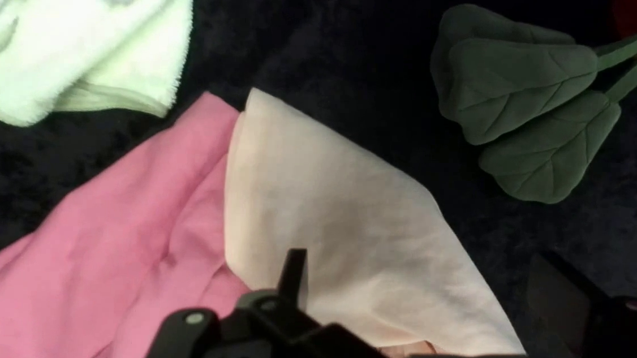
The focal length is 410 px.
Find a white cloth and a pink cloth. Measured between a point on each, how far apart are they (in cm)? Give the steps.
White cloth: pixel (318, 197), depth ≈ 23.3 cm
Pink cloth: pixel (117, 263), depth ≈ 23.6 cm
Difference across the image ≈ 12.1 cm
Depth difference = 23.6 - 23.3 = 0.3 cm
Distance = √(difference across the image² + depth difference²) = √(12.1² + 0.3²) = 12.1 cm
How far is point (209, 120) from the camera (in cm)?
23.2
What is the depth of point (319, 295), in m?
0.228
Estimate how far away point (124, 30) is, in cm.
21.7
